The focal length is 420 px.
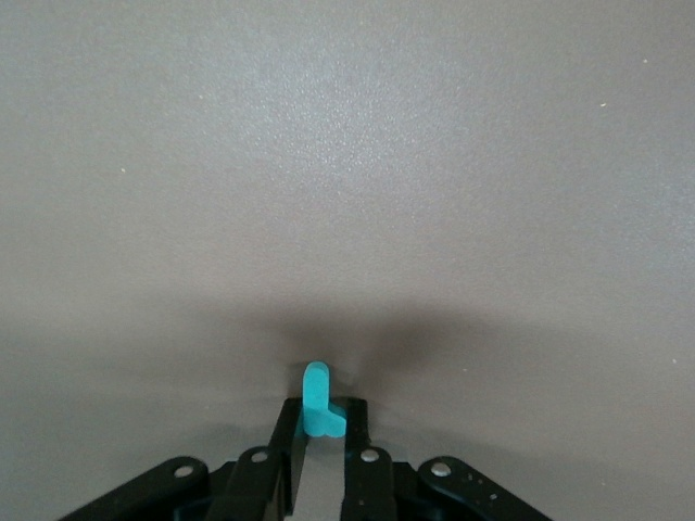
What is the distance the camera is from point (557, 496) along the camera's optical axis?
6.30 inches

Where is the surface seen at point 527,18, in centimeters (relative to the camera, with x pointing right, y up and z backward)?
(6.1, 8.6, -14.5)

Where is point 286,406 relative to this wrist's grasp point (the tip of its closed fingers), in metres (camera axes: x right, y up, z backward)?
(-0.013, 0.011, 0.012)

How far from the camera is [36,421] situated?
0.518 feet

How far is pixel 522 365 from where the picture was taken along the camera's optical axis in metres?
0.156

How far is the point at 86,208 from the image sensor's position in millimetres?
151

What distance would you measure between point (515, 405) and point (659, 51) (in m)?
0.136

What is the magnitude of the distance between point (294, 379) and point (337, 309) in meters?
0.031

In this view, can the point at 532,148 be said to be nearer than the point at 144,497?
No

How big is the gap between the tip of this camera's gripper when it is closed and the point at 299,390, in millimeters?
19

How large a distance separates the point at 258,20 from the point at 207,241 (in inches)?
3.13

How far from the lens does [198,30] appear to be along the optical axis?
0.477 feet

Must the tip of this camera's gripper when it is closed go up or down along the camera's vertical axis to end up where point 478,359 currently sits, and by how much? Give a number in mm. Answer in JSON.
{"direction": "up", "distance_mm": 27}

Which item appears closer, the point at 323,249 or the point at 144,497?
the point at 144,497

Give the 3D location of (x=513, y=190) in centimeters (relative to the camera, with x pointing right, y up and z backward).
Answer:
(5.8, 2.7, -15.0)

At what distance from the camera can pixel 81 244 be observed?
0.152m

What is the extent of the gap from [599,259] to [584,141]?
4.3cm

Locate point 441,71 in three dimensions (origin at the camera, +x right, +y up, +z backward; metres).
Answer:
(0.032, 0.068, -0.147)

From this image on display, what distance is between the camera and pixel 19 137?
149mm

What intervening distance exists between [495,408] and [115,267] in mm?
150

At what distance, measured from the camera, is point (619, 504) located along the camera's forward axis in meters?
0.160

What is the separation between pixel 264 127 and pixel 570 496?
18.0 cm

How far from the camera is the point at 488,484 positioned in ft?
0.338

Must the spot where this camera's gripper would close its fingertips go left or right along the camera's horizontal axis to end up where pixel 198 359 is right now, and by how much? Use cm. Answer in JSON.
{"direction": "left", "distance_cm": 4.6}

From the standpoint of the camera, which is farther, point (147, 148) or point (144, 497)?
point (147, 148)
